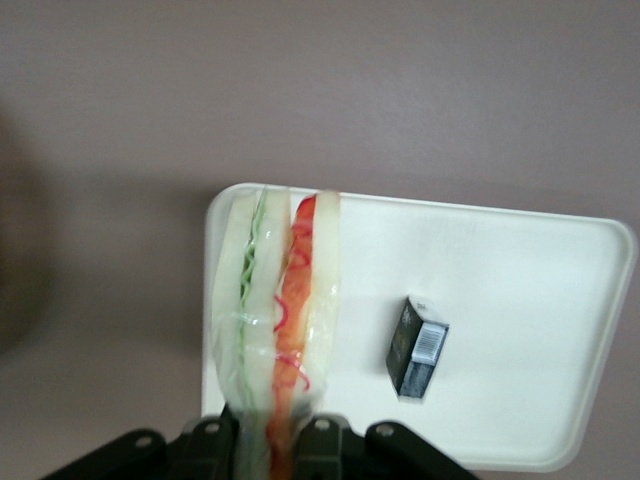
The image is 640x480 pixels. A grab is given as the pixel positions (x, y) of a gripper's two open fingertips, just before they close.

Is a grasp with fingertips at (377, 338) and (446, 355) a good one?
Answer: Yes

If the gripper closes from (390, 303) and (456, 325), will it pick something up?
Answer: Yes

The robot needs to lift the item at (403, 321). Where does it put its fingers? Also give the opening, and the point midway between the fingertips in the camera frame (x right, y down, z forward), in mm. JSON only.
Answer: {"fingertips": [[381, 382], [442, 303]], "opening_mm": 89, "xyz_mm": [77, 86, 339]}

